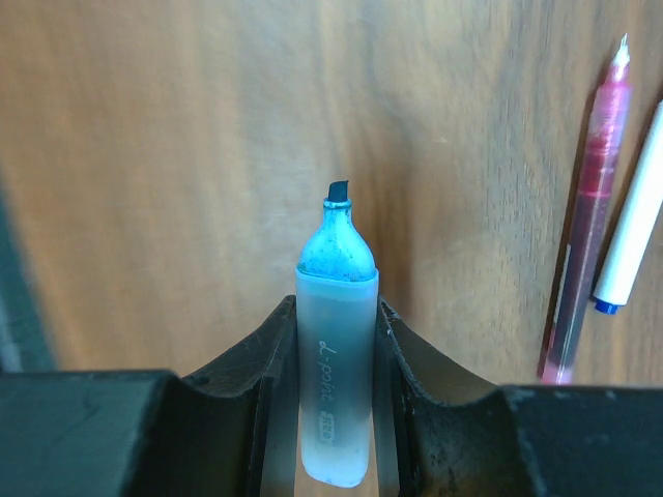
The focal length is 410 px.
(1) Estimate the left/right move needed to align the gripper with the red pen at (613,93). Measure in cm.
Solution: That's 8.5 cm to the right.
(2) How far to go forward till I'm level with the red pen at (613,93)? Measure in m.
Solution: Estimated 0.034 m.
